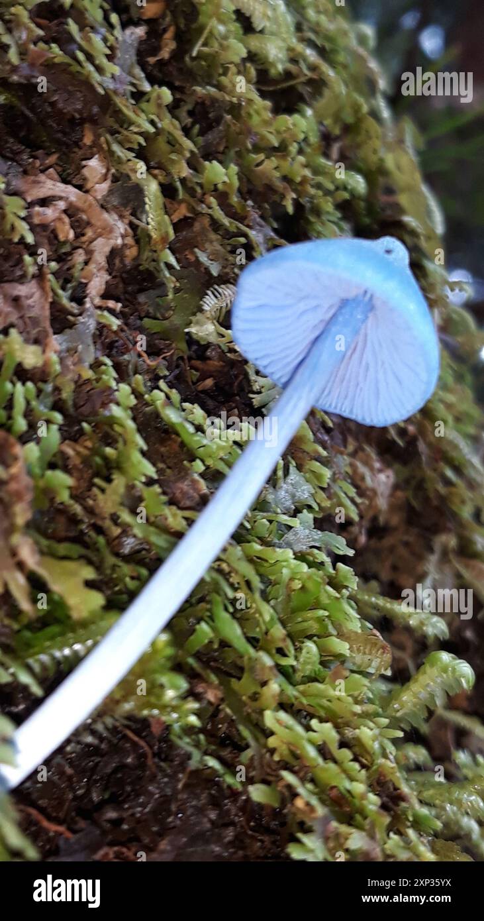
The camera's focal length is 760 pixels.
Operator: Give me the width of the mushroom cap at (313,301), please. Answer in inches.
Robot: about 0.6 inches
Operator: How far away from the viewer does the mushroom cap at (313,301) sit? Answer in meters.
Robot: about 0.049 meters
